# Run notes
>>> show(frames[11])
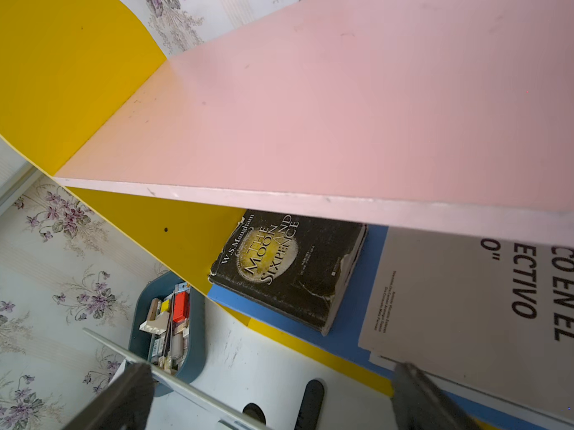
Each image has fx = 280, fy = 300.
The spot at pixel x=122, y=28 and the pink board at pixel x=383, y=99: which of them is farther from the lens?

the spot at pixel x=122, y=28

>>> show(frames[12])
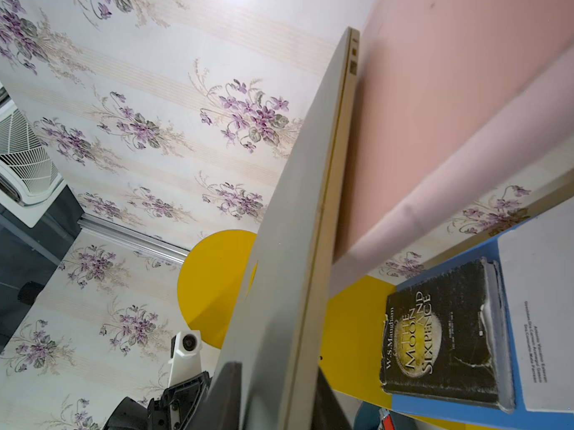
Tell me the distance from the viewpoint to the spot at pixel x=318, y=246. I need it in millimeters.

80 millimeters

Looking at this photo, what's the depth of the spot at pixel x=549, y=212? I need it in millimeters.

276 millimeters

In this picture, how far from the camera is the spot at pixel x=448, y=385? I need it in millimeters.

350 millimeters

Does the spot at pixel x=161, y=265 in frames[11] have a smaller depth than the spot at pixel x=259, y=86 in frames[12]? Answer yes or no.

no

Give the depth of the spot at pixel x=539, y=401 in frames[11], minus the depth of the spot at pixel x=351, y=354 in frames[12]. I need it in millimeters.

-280 millimeters

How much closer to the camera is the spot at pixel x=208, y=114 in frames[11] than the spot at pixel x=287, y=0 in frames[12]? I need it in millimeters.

92 millimeters

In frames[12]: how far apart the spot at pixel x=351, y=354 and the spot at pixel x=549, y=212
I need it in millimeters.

335 millimeters

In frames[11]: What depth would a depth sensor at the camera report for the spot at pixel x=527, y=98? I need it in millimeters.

88 millimeters

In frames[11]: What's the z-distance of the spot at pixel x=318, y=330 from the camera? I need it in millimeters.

330 millimeters

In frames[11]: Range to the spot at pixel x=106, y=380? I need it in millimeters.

673 millimeters

